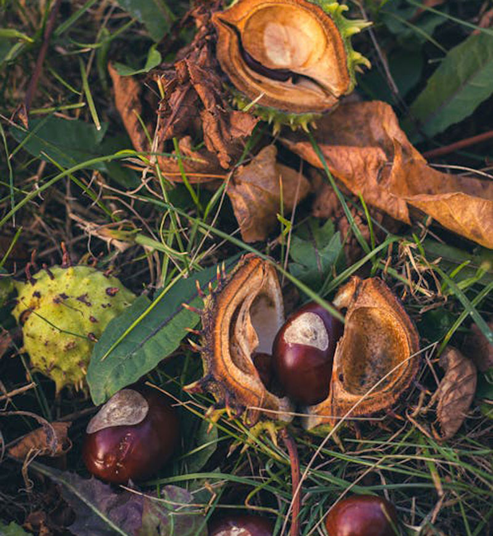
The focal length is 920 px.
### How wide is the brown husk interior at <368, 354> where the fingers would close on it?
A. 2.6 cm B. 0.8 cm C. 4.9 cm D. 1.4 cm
A

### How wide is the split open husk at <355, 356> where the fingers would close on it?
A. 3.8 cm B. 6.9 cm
B

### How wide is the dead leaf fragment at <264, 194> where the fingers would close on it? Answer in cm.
2.4 cm

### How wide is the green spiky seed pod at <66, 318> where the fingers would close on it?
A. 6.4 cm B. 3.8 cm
B

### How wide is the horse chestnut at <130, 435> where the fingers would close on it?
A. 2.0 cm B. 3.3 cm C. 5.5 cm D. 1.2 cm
B

